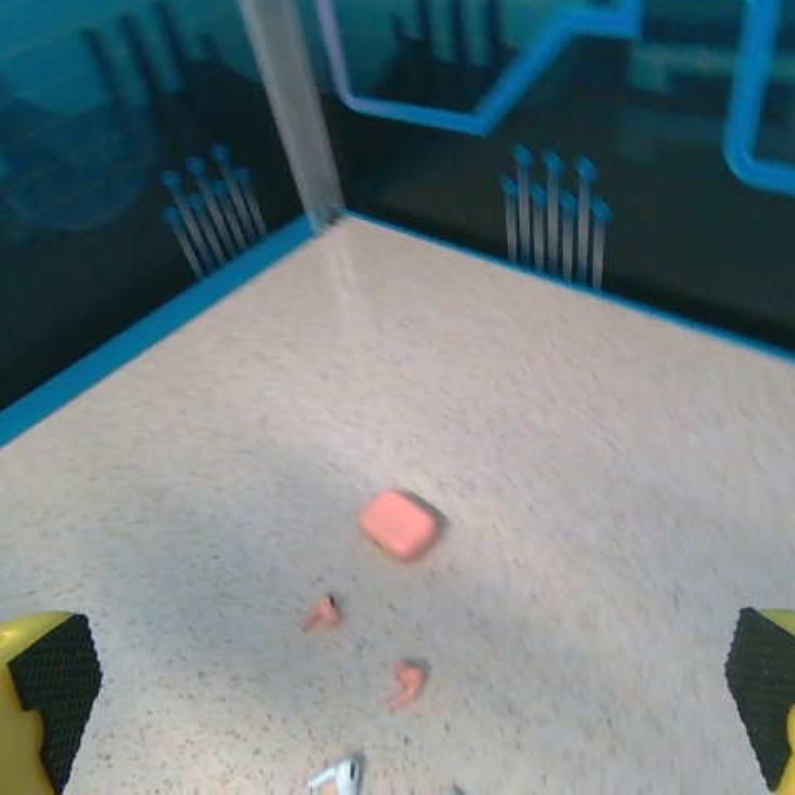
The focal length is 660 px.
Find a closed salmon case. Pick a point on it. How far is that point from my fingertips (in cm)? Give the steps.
Where the fingertips would meet: at (411, 643), depth ~ 9.3 cm
Closed salmon case: at (400, 521), depth ~ 49.9 cm
Forward = object depth - fingertip depth = 49.9 - 9.3 = 40.6 cm
Right of the fingertips ~ -0.3 cm
Down from the fingertips ~ 5.8 cm
Total distance = sqrt(forward**2 + right**2 + down**2) = sqrt(40.6**2 + (-0.3)**2 + 5.8**2) = 41.0 cm
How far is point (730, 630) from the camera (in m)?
0.417
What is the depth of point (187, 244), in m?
0.836
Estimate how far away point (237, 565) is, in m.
0.520
